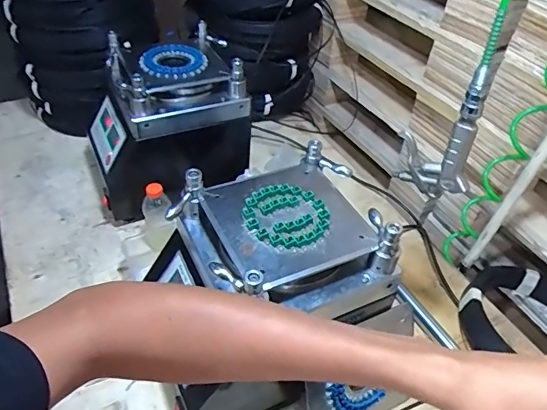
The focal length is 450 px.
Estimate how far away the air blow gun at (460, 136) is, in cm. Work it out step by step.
Endpoints: (481, 64), (452, 193)
True size ≈ 15.8 cm
Apparent size = √((481 - 452)² + (193 - 64)²) = 132 px
Distance from the camera = focal length × true size / apparent size = 450 × 15.8 / 132 = 53.9 cm
